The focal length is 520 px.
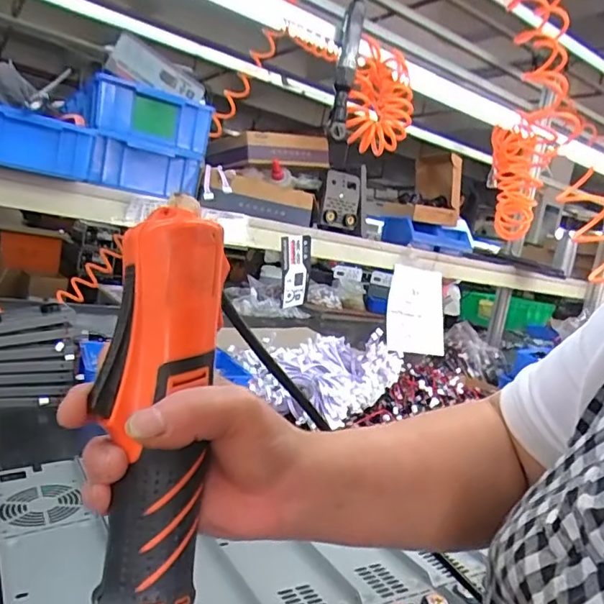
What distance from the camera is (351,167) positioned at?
1.15m

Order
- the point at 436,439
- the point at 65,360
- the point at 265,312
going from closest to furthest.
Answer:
the point at 436,439
the point at 65,360
the point at 265,312

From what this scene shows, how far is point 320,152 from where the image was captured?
1.08 m

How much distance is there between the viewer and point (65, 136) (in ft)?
2.57

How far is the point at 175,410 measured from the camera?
0.21 meters

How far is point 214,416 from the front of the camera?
0.721 ft

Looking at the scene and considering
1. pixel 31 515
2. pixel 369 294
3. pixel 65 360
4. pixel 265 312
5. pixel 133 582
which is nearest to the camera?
pixel 133 582

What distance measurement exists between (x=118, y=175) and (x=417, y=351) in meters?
0.77

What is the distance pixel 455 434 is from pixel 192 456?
0.555ft

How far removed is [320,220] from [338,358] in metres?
0.30

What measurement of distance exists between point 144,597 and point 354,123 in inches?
37.82

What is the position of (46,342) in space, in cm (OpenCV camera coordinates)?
(-43.5, 6.9, 89.1)

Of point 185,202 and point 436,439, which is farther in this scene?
point 436,439

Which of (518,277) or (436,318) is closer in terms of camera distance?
(436,318)

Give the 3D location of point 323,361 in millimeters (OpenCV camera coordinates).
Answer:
(46, 125, 1104)

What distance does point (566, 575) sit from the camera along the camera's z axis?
189mm

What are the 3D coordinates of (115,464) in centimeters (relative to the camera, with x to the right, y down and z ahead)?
(-7.6, 6.6, 21.2)

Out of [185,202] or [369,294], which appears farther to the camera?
[369,294]

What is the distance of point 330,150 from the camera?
42.71 inches

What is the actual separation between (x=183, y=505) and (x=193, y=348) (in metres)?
0.07

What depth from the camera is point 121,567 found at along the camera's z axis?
0.21 m

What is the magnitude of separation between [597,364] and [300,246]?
2.898ft

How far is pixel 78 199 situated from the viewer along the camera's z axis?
0.86 meters
